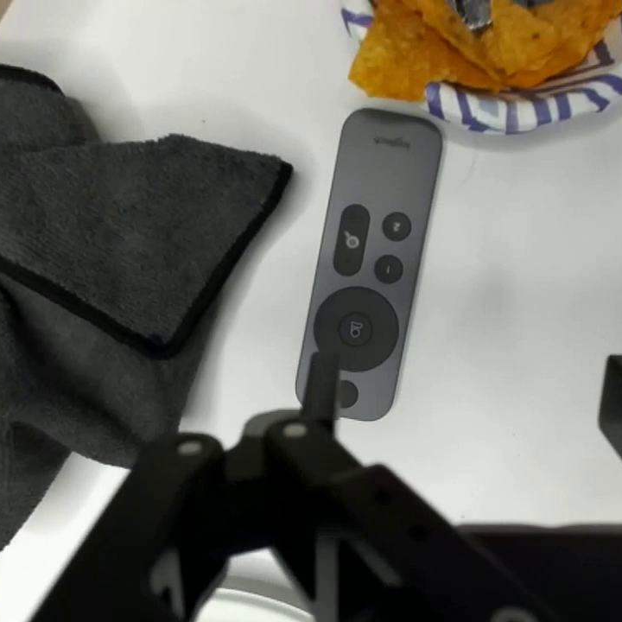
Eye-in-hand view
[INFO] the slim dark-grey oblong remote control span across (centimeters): 5
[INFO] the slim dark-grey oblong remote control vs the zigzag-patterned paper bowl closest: zigzag-patterned paper bowl
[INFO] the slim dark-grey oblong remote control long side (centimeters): 14
